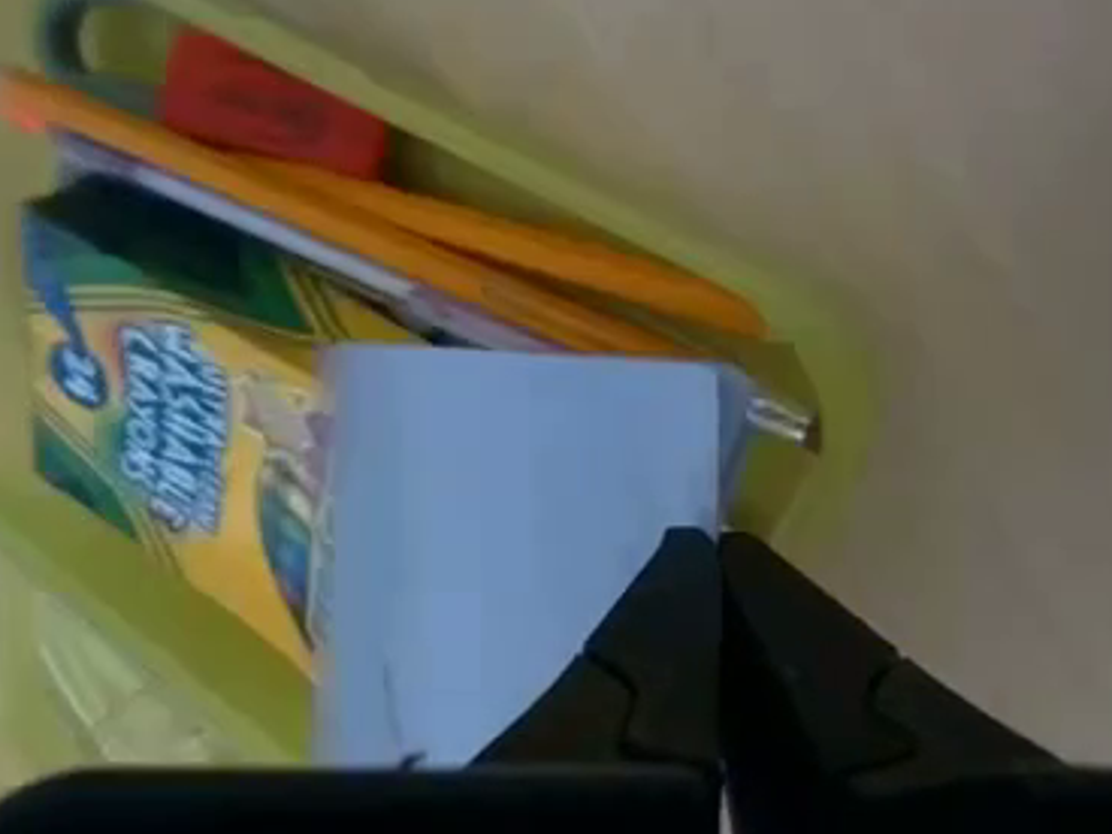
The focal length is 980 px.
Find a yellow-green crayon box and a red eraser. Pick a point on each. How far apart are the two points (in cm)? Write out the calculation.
Yellow-green crayon box: pixel (185, 321), depth ≈ 18.1 cm
Red eraser: pixel (240, 107), depth ≈ 18.2 cm
Gap across the image ≈ 4.1 cm
Depth gap = 18.2 - 18.1 = 0.1 cm
Total distance = √(gap across the image² + depth gap²) = √(4.1² + 0.1²) = 4.1 cm
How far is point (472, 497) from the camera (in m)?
0.125
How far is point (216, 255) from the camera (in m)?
0.187
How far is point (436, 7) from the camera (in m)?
0.184
